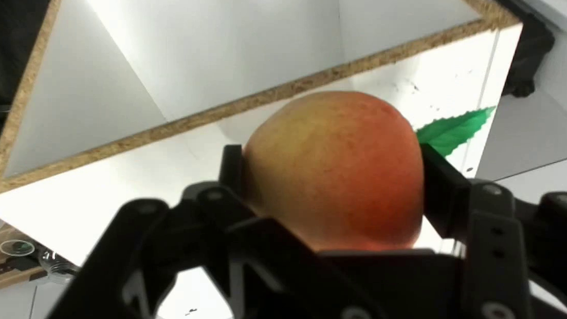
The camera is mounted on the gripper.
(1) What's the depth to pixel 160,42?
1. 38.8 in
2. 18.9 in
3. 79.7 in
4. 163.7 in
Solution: 2.
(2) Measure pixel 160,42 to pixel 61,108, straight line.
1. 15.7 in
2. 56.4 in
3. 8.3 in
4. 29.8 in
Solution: 3.
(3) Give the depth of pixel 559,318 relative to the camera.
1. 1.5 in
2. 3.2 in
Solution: 2.
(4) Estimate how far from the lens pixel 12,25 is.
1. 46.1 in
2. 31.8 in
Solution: 1.
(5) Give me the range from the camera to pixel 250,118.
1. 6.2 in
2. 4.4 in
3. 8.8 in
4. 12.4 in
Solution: 3.
